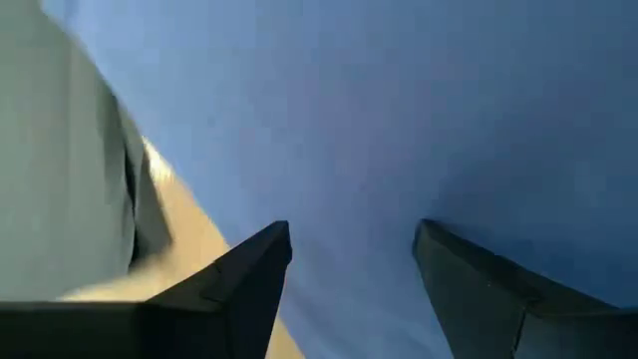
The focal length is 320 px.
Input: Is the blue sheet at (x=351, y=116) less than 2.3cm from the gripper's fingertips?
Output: no
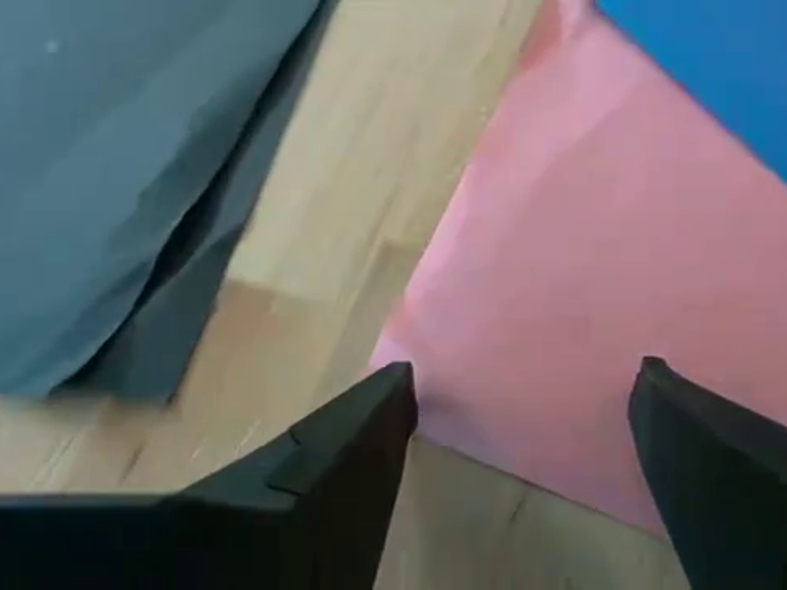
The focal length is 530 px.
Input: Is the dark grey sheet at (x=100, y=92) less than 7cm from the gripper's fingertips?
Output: no
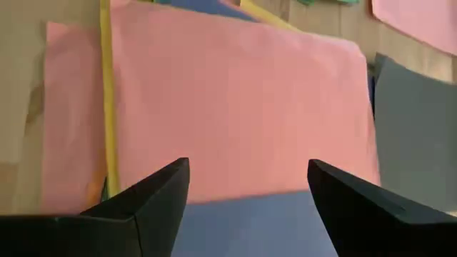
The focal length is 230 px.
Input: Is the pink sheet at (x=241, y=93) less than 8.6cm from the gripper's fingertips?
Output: no
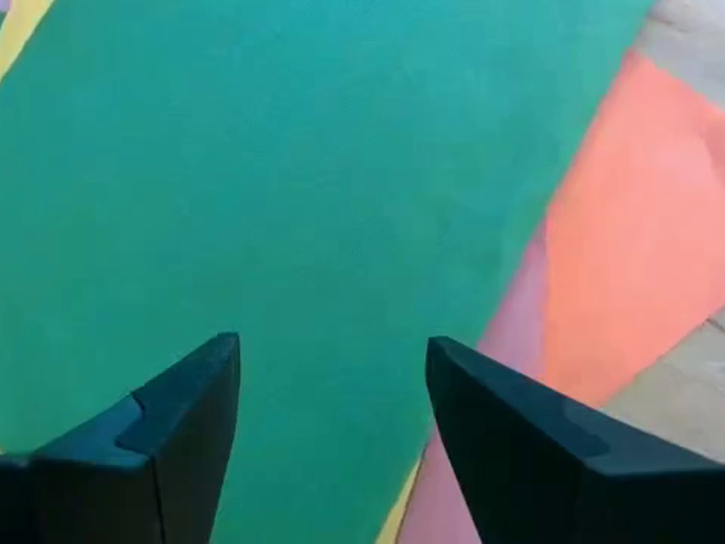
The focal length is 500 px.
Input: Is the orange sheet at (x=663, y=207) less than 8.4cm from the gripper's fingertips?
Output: no
